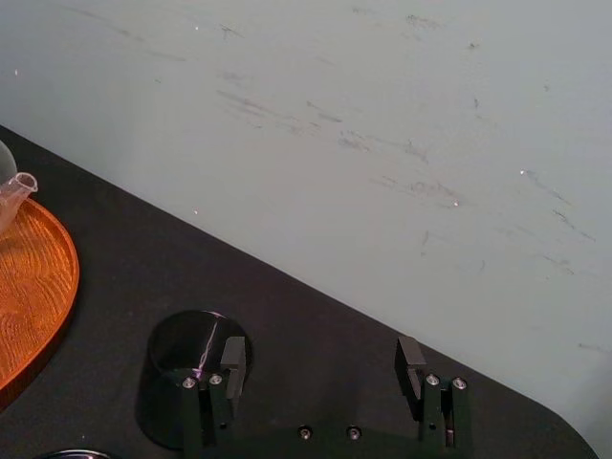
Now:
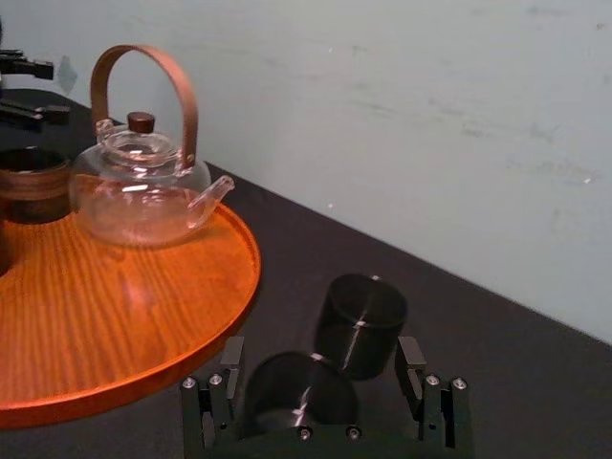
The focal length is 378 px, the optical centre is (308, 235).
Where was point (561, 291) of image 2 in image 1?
[428, 314]
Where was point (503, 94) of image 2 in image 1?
[380, 105]
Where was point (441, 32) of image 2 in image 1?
[318, 27]
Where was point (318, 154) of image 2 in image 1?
[181, 150]
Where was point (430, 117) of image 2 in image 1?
[305, 121]
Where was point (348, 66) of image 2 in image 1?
[215, 50]
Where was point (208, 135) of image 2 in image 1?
[44, 112]
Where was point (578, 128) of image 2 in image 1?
[449, 150]
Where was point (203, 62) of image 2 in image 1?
[31, 16]
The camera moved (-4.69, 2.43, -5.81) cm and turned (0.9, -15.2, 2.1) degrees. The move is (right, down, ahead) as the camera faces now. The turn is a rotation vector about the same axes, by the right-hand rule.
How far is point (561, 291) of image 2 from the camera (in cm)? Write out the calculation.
In image 1: (428, 314)
Lens distortion: small
Without the rotation = (428, 314) rotated by (-0.9, 15.2, -2.1) degrees = (556, 324)
Disparity in y = 324 - 291 = 33 px
Pixels from centre = 324 - 235 = 89 px
Depth = (focal length * move down - pixels from centre * move ahead) / disparity = (378 * 2.43 - 89 * (-5.81)) / 33 = (918.54 - (-517.09)) / 33 = 1435.63 / 33 = 43.5 cm
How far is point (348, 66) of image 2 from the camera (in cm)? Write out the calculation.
In image 1: (215, 50)
Lens distortion: small
Without the rotation = (215, 50) rotated by (-0.9, 15.2, -2.1) degrees = (311, 64)
Disparity in x = 311 - 348 = -37 px
Pixels from centre = 311 - 308 = 3 px
Depth = (focal length * move right - pixels from centre * move ahead) / disparity = (378 * (-4.69) - 3 * (-5.81)) / (-37) = (-1772.82 - (-17.43)) / (-37) = -1755.39 / (-37) = 47.4 cm
